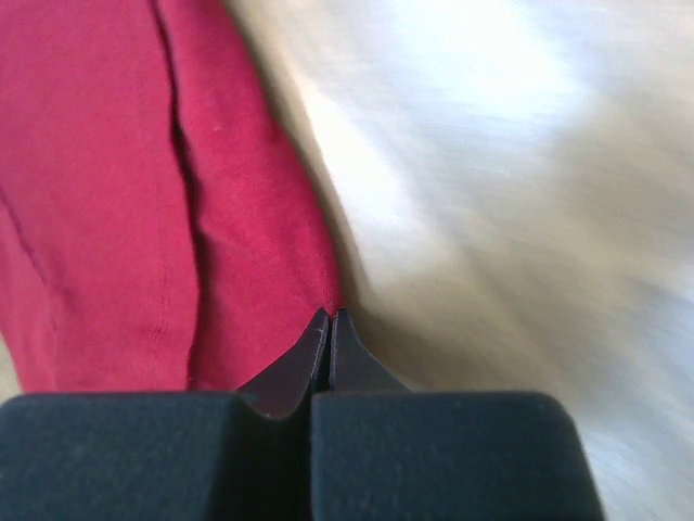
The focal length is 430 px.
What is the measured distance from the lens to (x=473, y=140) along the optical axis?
116 millimetres

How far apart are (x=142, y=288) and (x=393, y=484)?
190 millimetres

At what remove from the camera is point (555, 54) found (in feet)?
0.334

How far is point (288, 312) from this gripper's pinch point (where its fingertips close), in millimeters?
17

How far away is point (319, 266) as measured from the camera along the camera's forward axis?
14.2 centimetres

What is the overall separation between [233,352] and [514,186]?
12.3 centimetres

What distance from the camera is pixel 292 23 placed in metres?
0.134

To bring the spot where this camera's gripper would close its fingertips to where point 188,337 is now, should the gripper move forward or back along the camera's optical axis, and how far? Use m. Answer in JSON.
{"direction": "forward", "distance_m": 0.033}

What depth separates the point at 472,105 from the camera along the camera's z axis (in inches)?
4.47

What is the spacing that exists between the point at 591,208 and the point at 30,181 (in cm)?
26.4

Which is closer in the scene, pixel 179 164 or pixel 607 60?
pixel 607 60

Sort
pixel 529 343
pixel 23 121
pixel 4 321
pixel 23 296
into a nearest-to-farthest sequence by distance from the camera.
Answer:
pixel 529 343
pixel 23 121
pixel 23 296
pixel 4 321

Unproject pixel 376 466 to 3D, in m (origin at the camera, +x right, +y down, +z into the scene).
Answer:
(0.002, 0.015, 0.031)

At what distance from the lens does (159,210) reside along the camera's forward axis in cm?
17.6

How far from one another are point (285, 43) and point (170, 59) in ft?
0.162

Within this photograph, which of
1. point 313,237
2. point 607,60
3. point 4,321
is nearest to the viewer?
point 607,60

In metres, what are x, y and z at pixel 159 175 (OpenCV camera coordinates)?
(-0.077, -0.036, 0.173)

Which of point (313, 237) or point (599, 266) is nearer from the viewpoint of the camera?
point (599, 266)

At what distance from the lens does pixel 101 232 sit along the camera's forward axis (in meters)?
0.202

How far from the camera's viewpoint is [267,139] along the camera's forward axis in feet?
0.467

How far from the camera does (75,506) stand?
0.029 m

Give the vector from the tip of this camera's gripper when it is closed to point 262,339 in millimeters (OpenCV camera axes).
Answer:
(-27, 9, 13)

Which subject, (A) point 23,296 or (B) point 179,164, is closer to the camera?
(B) point 179,164

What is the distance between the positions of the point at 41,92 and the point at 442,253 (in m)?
0.208

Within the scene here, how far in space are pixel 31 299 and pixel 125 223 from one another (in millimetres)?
123

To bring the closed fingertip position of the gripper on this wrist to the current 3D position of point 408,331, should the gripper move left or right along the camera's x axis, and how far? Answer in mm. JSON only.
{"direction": "right", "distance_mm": 25}

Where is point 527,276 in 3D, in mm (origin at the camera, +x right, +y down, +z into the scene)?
(49, 4, 117)
